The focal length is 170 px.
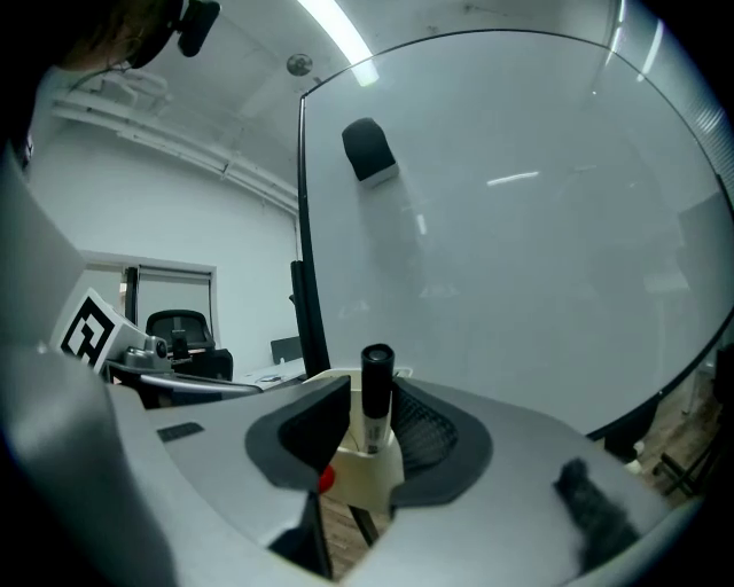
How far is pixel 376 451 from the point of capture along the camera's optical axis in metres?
0.102

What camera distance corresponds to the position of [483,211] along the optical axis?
0.514 feet

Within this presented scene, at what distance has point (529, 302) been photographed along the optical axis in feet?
0.444

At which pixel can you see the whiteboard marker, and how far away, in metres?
[377,394], 0.094 metres

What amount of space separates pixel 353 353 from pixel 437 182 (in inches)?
9.17

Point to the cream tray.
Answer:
(371, 472)

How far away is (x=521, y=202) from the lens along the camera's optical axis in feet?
0.455

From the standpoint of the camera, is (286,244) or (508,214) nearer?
(508,214)

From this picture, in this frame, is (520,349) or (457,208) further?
(457,208)

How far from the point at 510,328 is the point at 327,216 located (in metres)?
0.271

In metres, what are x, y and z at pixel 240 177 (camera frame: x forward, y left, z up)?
(1.442, 1.439, 1.286)

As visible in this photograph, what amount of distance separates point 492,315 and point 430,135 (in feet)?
0.795

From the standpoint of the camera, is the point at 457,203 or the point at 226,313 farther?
the point at 226,313

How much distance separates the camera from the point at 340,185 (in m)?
0.237

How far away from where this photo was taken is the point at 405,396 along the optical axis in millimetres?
82

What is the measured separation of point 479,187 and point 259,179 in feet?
7.938

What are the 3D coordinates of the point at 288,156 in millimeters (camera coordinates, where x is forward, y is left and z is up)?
(2102, 1247, 2088)

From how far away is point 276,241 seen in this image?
7.048 feet

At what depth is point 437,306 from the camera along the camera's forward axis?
0.572 feet
